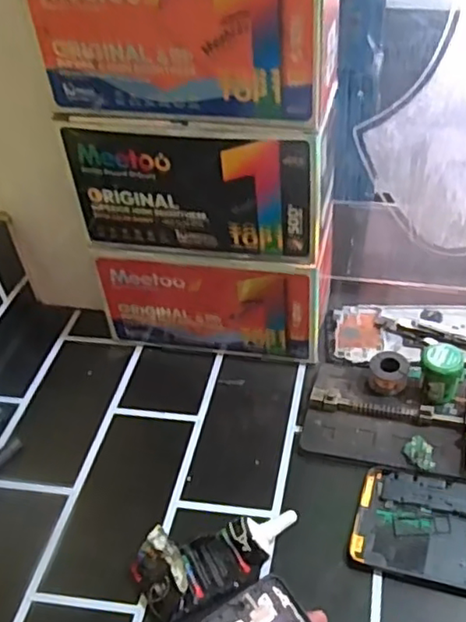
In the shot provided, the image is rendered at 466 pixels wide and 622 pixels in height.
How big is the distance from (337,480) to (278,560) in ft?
0.232

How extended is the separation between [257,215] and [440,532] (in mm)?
244

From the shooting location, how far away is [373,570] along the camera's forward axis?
37.0 centimetres

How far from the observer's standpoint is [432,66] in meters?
0.452

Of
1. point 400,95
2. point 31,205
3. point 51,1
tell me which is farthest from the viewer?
point 31,205

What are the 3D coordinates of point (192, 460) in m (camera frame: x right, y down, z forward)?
(-0.028, 0.110, 0.449)

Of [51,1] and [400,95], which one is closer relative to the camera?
[51,1]

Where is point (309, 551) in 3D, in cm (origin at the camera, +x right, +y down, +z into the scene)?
(5.0, 15.5, 38.6)

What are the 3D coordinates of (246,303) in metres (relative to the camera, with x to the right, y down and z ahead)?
(0.012, -0.004, 0.487)

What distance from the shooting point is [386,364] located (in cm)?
47.2

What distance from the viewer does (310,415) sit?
46.4 cm

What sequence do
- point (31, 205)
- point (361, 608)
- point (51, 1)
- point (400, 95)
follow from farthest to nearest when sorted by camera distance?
1. point (31, 205)
2. point (400, 95)
3. point (51, 1)
4. point (361, 608)

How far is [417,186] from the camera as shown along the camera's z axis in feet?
1.651

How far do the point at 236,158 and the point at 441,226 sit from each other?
0.202 m

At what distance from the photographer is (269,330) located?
0.498 m

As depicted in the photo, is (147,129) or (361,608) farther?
(147,129)

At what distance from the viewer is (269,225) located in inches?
17.30

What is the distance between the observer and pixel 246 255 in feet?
1.505

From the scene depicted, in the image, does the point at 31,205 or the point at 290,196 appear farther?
the point at 31,205

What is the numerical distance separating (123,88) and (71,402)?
0.234 m

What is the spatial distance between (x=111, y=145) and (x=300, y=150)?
0.124m

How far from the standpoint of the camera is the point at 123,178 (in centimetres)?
44.7

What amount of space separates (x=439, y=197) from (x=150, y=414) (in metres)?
0.288
